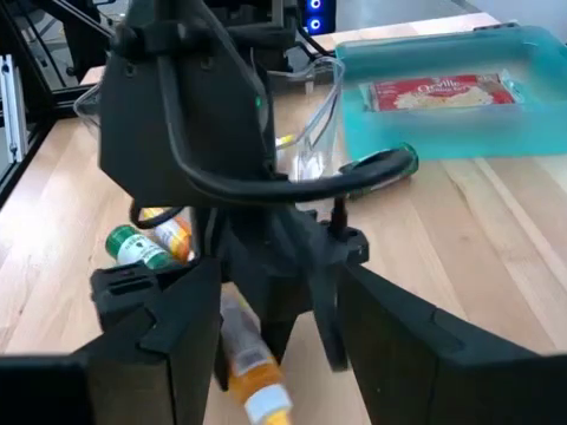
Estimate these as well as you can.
How much distance separates the camera from the spot at (70, 293)?
0.341 metres
the depth at the spot at (399, 194)?
0.407 metres
Can you tell me which is farther away, the spot at (561, 130) or the spot at (304, 315)?
the spot at (561, 130)
Is the spot at (364, 365) less than 0.04 metres from the camera?
no
How far from the spot at (399, 194) is the spot at (561, 130)?
0.170 metres
Quick one: the spot at (521, 268) or the spot at (245, 100), which is farther out from the camera?
the spot at (521, 268)
